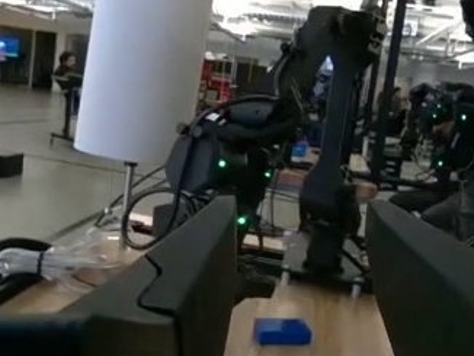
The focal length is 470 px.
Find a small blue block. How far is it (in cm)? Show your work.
Position in the image: (276, 332)
Edges: (253, 332), (310, 332)
Size in pixels = 310 - 253 = 57 px
Actual size ≈ 6.5 cm
Depth = focal length * actual size / size in pixels = 470 * 6.5 / 57 = 53.6 cm
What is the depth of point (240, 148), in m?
0.511
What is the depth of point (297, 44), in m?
0.597
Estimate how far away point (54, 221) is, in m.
3.320
